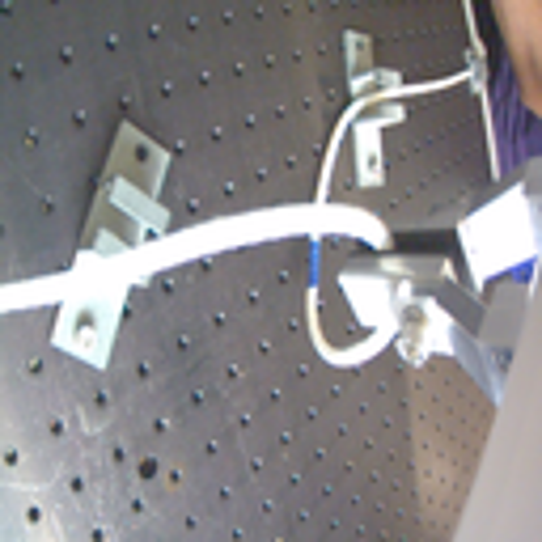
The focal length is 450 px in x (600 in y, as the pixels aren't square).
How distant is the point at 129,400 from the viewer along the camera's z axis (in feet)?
0.71

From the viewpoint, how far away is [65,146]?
196mm

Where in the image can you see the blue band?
[315, 264]

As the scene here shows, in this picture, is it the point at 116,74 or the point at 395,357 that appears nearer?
the point at 116,74

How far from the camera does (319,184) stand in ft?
0.97

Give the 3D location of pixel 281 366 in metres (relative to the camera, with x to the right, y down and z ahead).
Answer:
(0.008, 0.043, 0.280)

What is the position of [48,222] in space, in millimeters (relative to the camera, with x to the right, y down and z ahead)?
(-101, -18, 191)

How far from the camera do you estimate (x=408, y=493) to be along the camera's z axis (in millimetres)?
375

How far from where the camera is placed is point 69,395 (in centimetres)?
19.8

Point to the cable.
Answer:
(235, 235)

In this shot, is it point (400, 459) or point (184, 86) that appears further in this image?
point (400, 459)

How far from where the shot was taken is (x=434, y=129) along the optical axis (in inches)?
15.39

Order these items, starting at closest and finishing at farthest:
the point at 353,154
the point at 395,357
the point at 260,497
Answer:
the point at 260,497 < the point at 353,154 < the point at 395,357

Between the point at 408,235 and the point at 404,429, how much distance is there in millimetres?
268

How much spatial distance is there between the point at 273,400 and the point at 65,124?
170mm

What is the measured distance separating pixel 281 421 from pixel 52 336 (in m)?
0.15

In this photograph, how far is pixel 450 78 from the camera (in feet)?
1.34

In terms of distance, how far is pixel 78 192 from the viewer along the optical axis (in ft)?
0.66

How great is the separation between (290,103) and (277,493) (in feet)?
0.62
